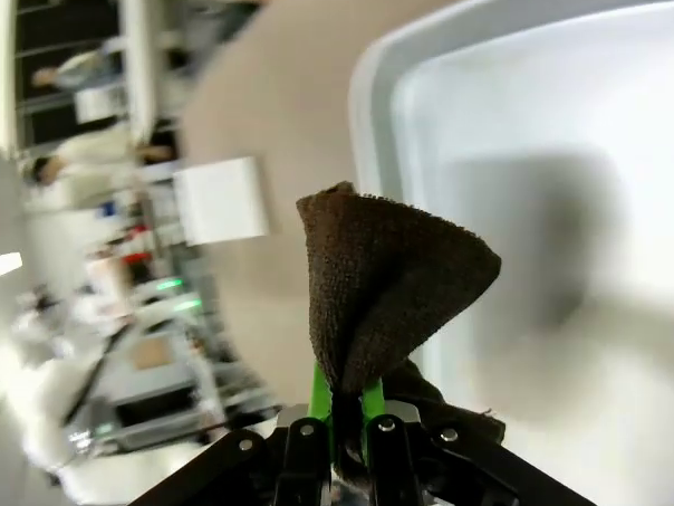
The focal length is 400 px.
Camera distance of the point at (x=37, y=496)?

210.9 cm.

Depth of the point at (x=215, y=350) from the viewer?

Around 225.9 cm.

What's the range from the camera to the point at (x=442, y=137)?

Somewhere near 24.0 cm.

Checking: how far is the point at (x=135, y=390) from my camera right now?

It's about 461.3 cm away.

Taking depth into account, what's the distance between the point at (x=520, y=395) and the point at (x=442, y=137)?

About 16.9 cm.

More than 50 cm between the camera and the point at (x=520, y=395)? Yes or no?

No

